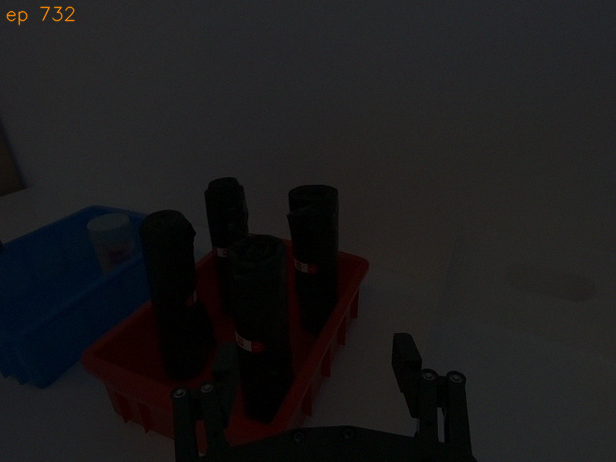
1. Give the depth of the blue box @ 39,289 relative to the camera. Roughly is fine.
Maybe 484 mm.
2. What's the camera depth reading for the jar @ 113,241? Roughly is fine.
468 mm or so.
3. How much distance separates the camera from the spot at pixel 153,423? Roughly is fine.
Somewhere near 311 mm.
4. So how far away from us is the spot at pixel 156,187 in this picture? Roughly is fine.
Maybe 654 mm.
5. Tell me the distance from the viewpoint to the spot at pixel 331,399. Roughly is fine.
Around 350 mm.
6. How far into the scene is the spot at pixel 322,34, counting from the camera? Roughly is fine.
The depth is 435 mm.
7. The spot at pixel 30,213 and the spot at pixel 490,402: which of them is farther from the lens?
The spot at pixel 30,213 is more distant.
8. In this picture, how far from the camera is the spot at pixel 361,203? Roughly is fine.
Roughly 509 mm.
